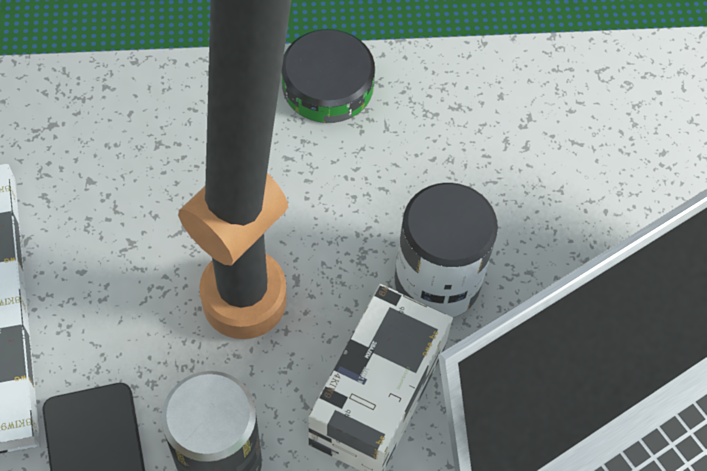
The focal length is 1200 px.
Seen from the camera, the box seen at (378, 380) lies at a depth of thirty-five inches.
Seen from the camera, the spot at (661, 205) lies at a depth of forty-two inches.
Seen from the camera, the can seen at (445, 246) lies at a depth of thirty-six inches.
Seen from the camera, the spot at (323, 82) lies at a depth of forty-two inches.
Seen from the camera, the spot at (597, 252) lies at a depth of forty-one inches.
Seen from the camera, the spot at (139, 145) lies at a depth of forty-two inches.
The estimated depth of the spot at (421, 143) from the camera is forty-three inches.
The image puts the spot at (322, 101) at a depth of forty-two inches.
